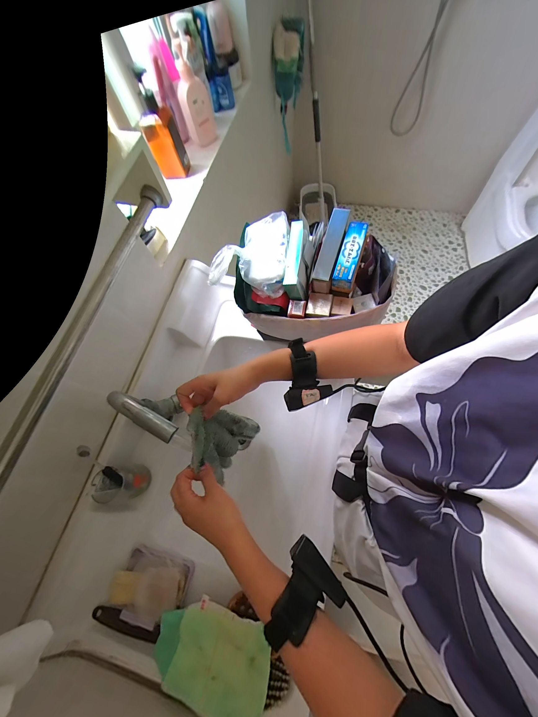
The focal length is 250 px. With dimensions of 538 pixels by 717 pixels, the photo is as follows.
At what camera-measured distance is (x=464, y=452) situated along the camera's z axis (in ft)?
0.64

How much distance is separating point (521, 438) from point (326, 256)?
1.113 feet

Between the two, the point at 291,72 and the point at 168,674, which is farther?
the point at 291,72

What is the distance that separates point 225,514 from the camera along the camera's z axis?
31.7cm

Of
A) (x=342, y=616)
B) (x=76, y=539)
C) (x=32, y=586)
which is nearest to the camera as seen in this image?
(x=32, y=586)

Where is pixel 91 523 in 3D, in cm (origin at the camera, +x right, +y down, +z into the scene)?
(-34.7, 32.1, 48.3)

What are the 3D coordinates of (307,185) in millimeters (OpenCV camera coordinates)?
(259, -1171, 1675)

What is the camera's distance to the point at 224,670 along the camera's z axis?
14.39 inches

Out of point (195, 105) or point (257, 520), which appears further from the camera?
point (195, 105)

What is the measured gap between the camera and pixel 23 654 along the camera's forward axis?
0.27 m

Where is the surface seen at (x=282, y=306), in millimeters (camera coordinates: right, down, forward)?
(23, -92, 440)

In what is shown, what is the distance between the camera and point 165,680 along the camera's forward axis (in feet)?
1.22

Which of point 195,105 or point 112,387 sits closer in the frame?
point 112,387

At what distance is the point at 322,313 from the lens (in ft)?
1.40

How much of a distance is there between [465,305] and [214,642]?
0.58 m

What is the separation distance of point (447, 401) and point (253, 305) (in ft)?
1.06

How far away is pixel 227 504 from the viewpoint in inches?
12.88

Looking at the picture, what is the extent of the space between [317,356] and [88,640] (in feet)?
2.03

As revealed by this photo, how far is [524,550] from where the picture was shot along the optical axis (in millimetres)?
144

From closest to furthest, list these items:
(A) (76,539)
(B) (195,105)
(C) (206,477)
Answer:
(C) (206,477) < (A) (76,539) < (B) (195,105)

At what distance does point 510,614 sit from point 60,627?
64.0 cm

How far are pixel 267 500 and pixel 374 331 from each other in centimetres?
47.6

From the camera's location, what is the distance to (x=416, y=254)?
66.58 inches
